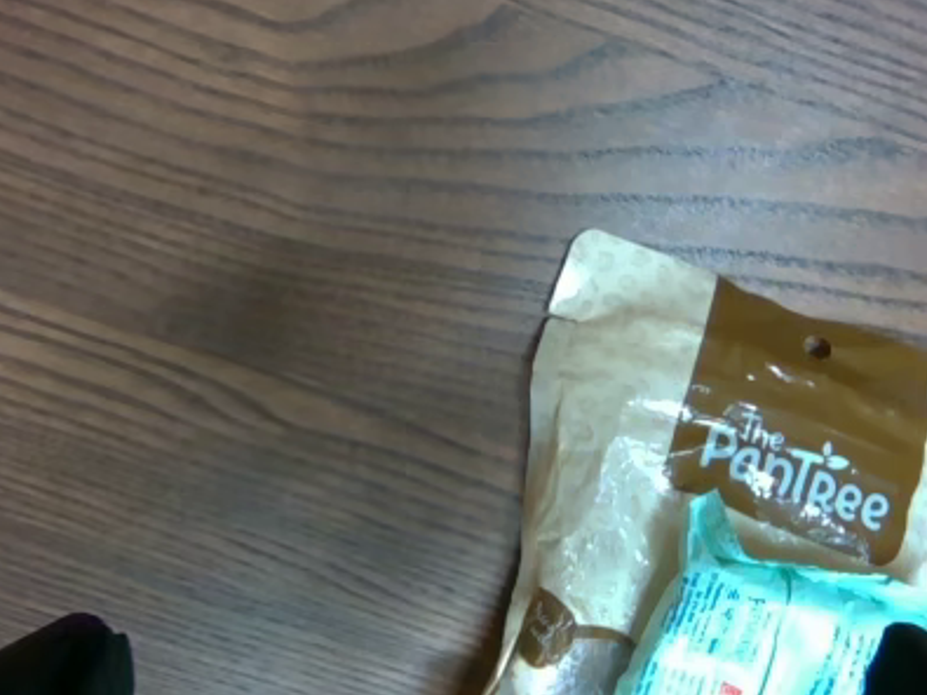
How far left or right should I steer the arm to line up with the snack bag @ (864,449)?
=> right 106 millimeters
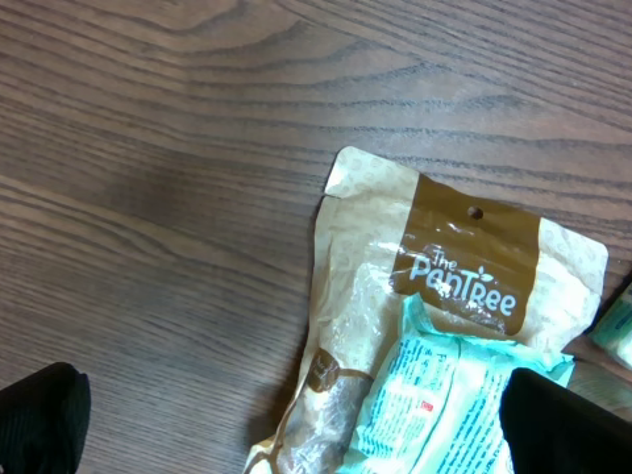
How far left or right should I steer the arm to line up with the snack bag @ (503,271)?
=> right 107 millimeters
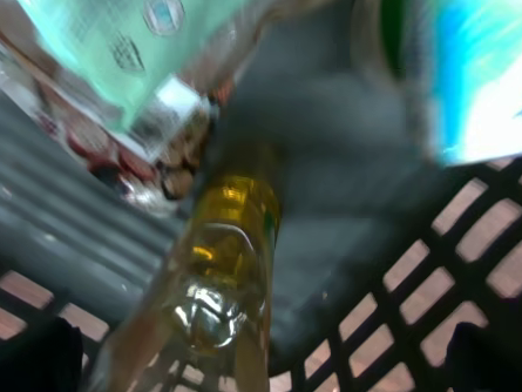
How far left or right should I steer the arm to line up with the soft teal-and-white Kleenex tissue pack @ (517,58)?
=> right 50 millimeters
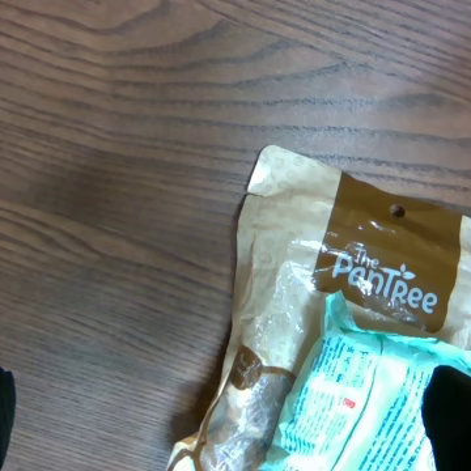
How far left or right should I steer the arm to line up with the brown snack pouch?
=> right 107 millimeters
